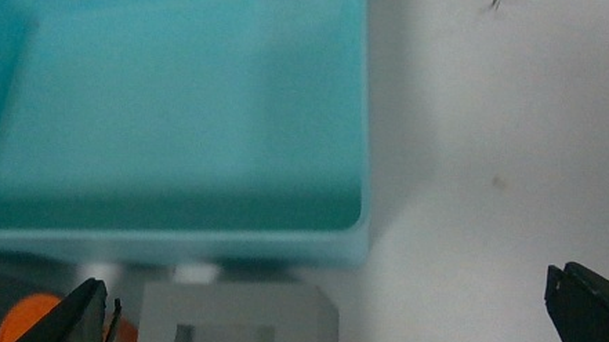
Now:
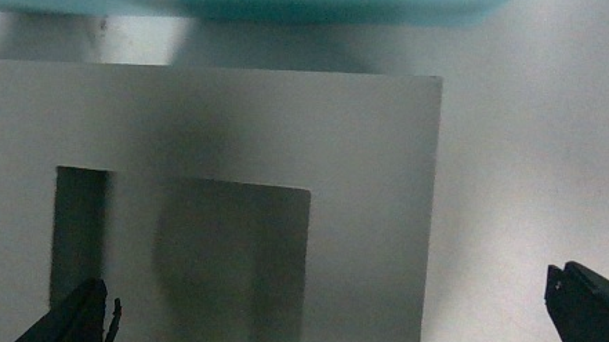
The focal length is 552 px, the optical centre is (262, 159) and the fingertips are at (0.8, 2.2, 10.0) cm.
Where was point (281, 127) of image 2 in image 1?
[262, 303]
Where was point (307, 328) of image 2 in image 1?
out of view
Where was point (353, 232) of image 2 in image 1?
out of view
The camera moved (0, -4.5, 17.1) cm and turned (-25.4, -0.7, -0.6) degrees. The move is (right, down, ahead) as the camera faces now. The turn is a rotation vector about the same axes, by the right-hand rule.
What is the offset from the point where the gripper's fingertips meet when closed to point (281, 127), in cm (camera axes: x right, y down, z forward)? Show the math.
Same point in image 1: (262, 303)
Lens distortion: small
With the camera's turn undone = (262, 303) rotated by (25.4, 0.7, 0.6) degrees = (269, 54)
Disparity in y = 54 - 127 = -73 px
Pixels from centre = 54 - 159 = -105 px
Depth = (focal length · move down - pixels from centre · move ahead) / disparity = (552 · (-4.5) - (-105) · 17.1) / (-73) = (-2484 - (-1795.5)) / (-73) = -688.5 / (-73) = 9.4 cm
Right of the camera = (x - centre x) · depth / focal length = (281 - 262) · 9.4 / 552 = 0.3 cm
Down from the camera = (y - centre y) · depth / focal length = (127 - 159) · 9.4 / 552 = -0.5 cm
Offset = (right, down, depth) - fingertips = (0.3, -0.5, 9.4) - (0.8, 2.2, 10.0) = (-0.5, -2.7, -0.6) cm
Between the fingers? no
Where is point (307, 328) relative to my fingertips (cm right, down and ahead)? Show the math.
Same point in image 1: out of view, so can't triangulate
Depth by eye ≈ 9.7 cm
Right of the camera = (x - centre x) · depth / focal length = (307 - 262) · 9.7 / 552 = 0.8 cm
Down from the camera = (y - centre y) · depth / focal length = (328 - 159) · 9.7 / 552 = 3.0 cm
Offset = (right, down, depth) - fingertips = (0.8, 3.0, 9.7) - (0.8, 2.2, 10.0) = (0.0, 0.8, -0.3) cm
Between the fingers? yes
